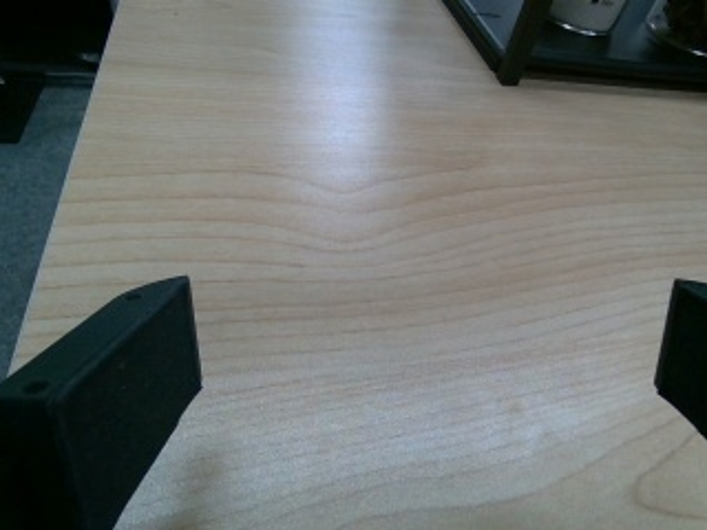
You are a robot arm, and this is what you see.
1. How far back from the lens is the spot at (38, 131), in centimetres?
I'd say 117 centimetres.
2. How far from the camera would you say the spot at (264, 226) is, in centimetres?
I'd estimate 16 centimetres.
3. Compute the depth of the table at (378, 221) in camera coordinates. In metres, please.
0.17 metres.
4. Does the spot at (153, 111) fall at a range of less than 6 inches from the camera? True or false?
false
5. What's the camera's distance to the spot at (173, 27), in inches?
The spot at (173, 27) sits about 10 inches away.
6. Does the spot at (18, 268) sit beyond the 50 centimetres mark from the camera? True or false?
true
